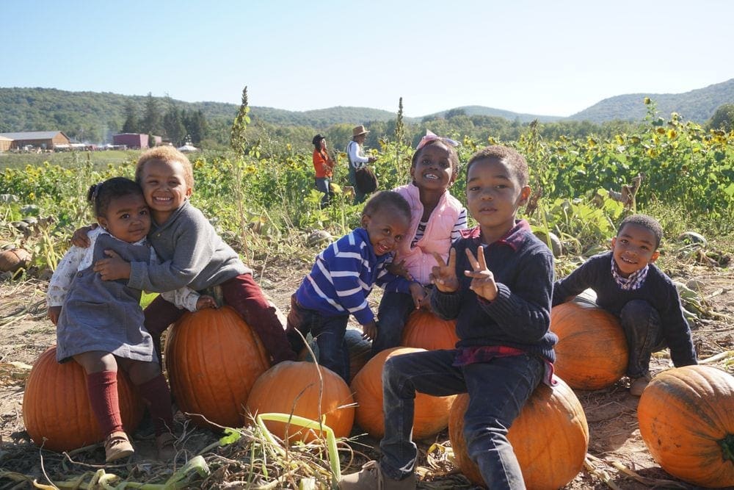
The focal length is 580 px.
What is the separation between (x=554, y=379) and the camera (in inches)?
101

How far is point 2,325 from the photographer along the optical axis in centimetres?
499

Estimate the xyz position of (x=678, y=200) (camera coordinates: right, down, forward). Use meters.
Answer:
(4.54, -0.65, 8.41)

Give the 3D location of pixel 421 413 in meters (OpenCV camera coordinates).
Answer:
(0.28, 0.86, 2.96)

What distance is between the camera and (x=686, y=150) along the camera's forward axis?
9.02 meters

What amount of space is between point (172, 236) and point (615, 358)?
2.68 m

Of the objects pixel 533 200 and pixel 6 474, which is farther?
pixel 533 200

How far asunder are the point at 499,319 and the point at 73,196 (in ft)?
29.6

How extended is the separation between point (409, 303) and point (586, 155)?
25.6 feet

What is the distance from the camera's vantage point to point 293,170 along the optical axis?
1358cm

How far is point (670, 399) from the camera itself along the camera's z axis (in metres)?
2.64

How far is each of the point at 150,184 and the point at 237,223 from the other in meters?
4.86

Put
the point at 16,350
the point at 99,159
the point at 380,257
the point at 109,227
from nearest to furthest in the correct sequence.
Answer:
the point at 109,227
the point at 380,257
the point at 16,350
the point at 99,159

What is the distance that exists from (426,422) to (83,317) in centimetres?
179

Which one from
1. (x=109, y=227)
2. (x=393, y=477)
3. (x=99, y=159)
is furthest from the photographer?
(x=99, y=159)

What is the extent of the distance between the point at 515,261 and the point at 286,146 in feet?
43.3

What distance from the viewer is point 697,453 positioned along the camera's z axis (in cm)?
252

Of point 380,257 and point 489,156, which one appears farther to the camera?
point 380,257

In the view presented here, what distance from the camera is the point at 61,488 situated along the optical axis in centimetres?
239

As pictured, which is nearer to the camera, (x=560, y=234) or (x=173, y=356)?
(x=173, y=356)

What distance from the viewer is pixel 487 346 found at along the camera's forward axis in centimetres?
244

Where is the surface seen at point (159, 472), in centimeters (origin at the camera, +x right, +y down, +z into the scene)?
(-84, 92, 233)

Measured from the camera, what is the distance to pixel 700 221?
7730 mm
